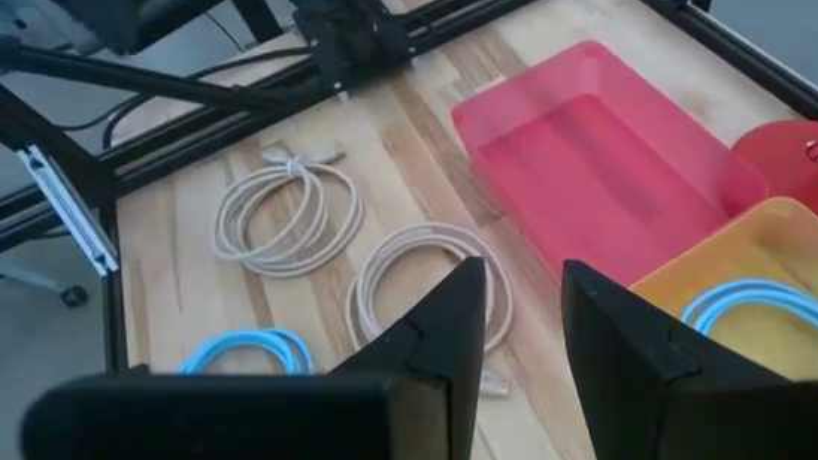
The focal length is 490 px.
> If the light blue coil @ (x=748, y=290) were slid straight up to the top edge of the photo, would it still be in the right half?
Yes
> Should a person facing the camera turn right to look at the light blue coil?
No
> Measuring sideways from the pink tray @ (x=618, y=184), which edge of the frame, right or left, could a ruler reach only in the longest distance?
Left
